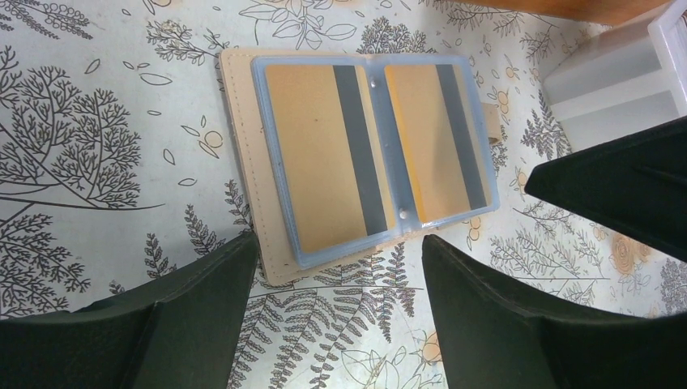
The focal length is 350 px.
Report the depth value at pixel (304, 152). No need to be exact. I'd say 0.16 m.
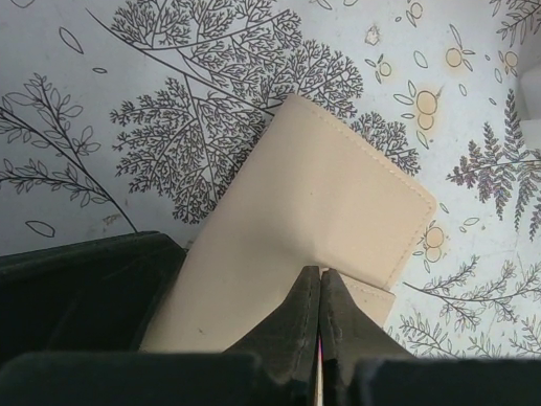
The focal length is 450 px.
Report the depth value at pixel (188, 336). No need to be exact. I'd say 0.15 m.
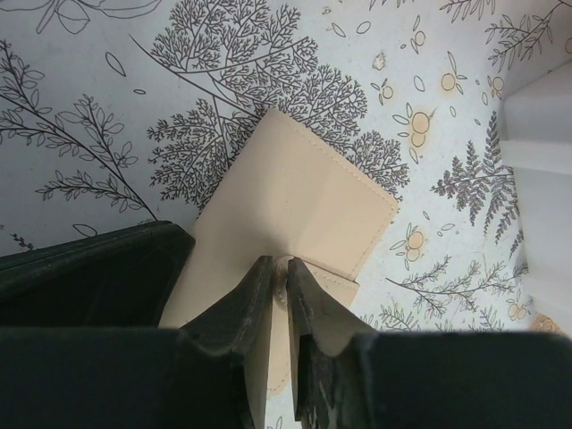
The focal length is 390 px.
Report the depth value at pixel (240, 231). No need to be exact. I'd say 0.15 m.
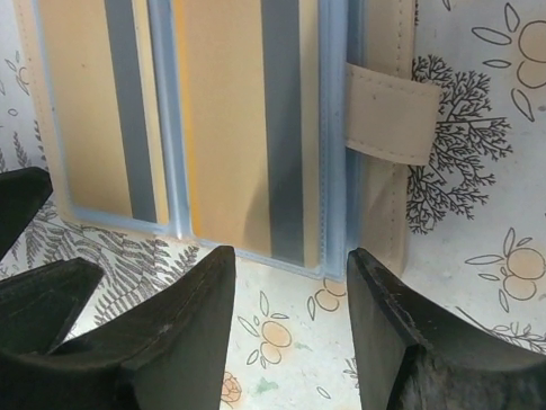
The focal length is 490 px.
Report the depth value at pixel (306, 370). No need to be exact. I'd say 0.19 m.
